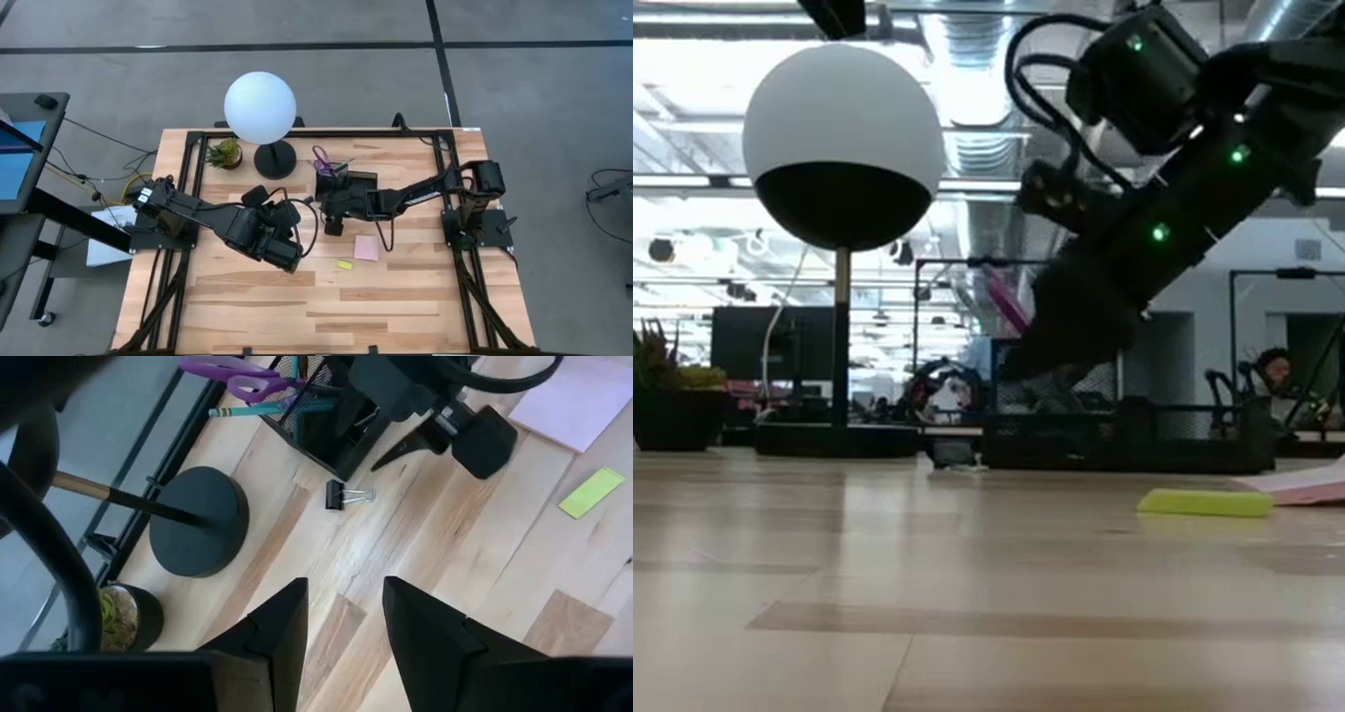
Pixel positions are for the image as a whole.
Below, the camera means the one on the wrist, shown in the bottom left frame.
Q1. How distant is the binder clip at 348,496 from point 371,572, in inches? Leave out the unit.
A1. 3.6

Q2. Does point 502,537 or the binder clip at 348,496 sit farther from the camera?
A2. binder clip at 348,496

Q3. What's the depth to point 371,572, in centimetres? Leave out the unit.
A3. 35.1

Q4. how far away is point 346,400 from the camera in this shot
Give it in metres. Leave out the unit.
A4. 0.278

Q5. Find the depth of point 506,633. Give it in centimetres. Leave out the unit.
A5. 29.3

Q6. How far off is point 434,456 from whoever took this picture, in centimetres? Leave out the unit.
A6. 34.9

